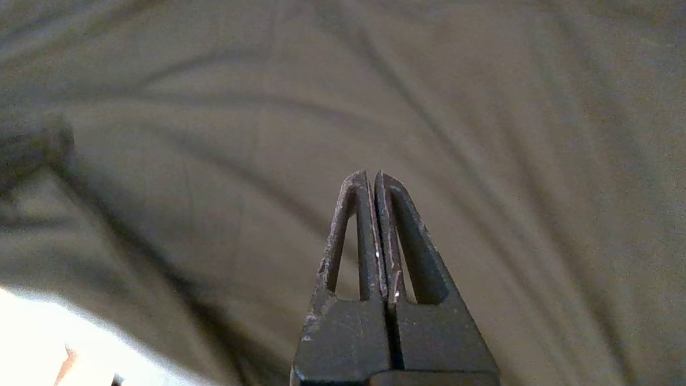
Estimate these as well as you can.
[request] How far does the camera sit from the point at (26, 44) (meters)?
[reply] 0.232 m
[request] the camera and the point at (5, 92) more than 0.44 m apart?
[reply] No
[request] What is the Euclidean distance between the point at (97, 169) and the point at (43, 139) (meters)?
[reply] 0.040 m
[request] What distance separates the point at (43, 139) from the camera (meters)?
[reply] 0.239 m
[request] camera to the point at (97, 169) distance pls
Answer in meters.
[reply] 0.240 m
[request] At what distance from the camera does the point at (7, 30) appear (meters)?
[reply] 0.231 m
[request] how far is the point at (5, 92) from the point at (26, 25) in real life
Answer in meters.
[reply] 0.046 m
